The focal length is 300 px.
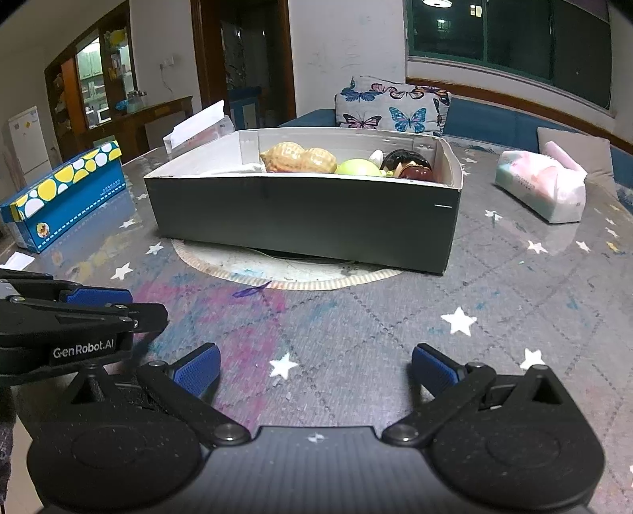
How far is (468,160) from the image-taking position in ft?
1.549

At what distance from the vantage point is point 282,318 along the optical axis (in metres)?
0.190

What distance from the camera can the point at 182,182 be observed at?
231mm

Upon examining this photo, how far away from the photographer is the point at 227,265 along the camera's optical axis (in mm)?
241

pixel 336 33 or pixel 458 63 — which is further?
pixel 458 63

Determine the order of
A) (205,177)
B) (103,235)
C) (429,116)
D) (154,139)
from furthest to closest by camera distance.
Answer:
(154,139) → (429,116) → (103,235) → (205,177)

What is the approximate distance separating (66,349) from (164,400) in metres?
0.054

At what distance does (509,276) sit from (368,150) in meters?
0.228

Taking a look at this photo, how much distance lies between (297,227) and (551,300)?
0.710ft

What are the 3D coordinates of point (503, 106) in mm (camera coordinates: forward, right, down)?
(1631, 1347, -1119)

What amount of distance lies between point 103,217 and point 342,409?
43.2 centimetres

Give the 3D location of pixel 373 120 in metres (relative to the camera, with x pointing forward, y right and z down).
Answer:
(1.502, 0.313, -0.763)

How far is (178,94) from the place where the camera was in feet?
7.071

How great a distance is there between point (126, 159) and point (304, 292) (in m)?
2.988

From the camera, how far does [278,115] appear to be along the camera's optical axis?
345.8 cm

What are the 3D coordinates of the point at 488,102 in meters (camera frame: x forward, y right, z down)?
(1.669, 1.239, -1.147)

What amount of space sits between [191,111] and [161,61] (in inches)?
25.00

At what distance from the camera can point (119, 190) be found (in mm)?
449

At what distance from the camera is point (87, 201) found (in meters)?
0.381

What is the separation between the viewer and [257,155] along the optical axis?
402 mm

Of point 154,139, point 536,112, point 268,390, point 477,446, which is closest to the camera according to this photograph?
point 477,446

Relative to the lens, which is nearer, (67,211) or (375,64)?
(67,211)

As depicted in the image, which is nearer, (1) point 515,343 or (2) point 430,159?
(1) point 515,343
